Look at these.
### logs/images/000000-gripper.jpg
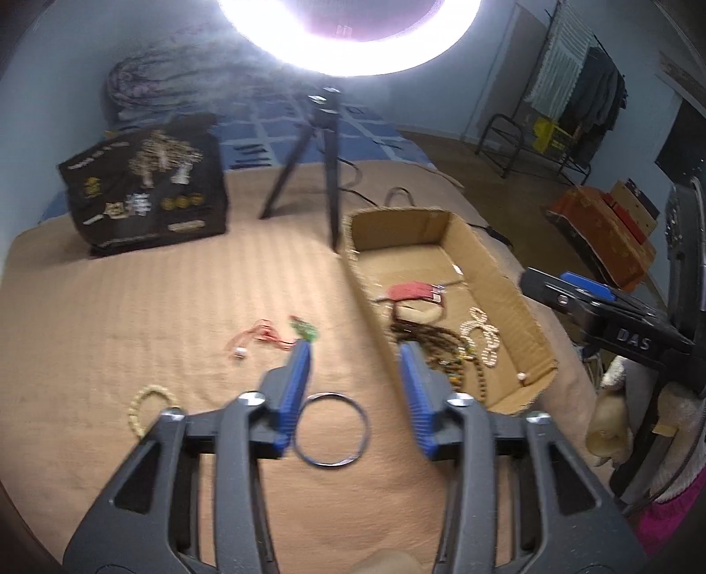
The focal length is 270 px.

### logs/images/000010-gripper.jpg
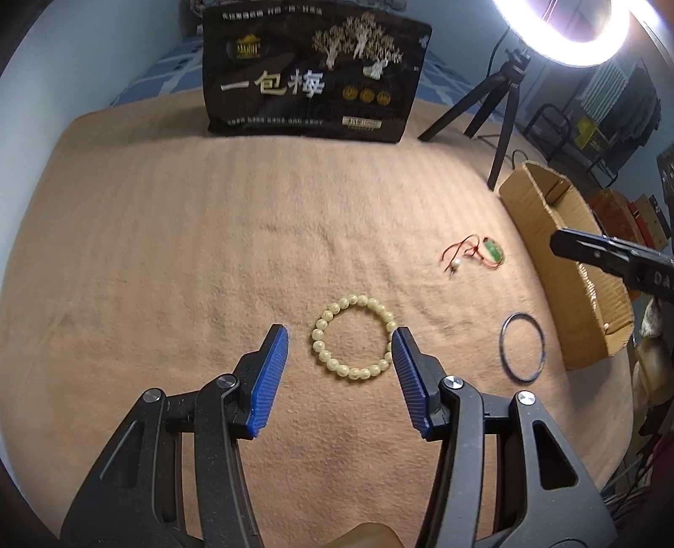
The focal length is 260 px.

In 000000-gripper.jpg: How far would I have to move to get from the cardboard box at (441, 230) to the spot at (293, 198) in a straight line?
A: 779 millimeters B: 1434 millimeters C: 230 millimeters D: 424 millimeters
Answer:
C
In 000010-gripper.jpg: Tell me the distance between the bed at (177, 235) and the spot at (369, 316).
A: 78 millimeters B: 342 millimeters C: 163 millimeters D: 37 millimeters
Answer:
C
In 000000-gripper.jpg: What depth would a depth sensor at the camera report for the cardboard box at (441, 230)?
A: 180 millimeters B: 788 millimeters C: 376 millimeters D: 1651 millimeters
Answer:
C
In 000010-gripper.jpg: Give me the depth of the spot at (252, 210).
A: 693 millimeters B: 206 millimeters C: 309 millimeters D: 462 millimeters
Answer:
B
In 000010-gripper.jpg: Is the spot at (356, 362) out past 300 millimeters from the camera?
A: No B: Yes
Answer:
A
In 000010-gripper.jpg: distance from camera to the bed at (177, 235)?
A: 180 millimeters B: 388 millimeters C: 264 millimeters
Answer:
A
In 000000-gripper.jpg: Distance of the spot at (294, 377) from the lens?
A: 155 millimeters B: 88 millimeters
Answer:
B
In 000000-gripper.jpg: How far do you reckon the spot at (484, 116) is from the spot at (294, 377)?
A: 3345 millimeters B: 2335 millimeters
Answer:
B
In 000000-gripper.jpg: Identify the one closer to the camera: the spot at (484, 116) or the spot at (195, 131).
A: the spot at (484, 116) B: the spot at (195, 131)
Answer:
B
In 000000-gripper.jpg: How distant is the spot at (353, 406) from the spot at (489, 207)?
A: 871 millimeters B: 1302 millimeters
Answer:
B
